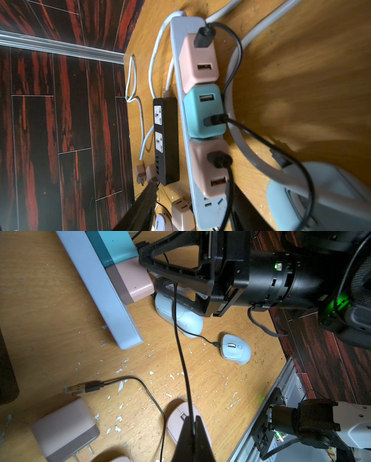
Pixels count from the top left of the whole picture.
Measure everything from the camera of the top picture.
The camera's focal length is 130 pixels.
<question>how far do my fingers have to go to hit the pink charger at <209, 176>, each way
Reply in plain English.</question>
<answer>I'd say 1.0cm to the right, 0.8cm up and 0.4cm forward.</answer>
